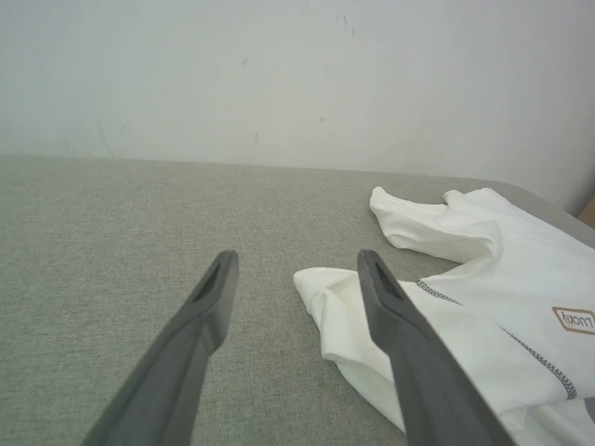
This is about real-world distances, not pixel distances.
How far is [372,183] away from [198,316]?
1.292 ft

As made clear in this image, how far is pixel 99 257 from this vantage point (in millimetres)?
237

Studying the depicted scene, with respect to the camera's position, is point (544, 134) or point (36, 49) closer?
point (36, 49)

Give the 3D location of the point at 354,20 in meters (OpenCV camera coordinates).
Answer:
(0.095, -0.341, 0.498)

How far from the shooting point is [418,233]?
28.1 centimetres

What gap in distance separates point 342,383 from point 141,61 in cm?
53.1

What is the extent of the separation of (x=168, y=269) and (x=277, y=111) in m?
0.418

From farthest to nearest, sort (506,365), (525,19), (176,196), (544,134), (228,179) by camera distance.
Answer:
(544,134), (525,19), (228,179), (176,196), (506,365)

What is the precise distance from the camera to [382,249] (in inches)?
11.48

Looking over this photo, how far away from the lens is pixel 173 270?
0.235 m

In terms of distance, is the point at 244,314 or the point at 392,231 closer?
the point at 244,314

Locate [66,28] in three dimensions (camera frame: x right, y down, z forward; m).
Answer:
(-0.335, -0.281, 0.428)

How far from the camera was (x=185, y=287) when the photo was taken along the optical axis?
0.224 meters

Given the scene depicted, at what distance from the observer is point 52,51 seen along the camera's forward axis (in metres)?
0.441

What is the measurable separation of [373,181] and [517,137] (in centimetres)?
54.4

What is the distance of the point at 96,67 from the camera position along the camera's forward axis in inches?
18.36

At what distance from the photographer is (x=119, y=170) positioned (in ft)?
1.218

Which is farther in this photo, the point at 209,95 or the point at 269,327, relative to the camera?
the point at 209,95

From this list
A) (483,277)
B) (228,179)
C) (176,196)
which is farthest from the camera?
(228,179)

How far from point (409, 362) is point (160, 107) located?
0.574m

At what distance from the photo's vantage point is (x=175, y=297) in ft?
0.707

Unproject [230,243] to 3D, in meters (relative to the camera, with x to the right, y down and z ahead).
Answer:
(-0.058, 0.018, 0.269)

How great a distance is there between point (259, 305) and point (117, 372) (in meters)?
0.091
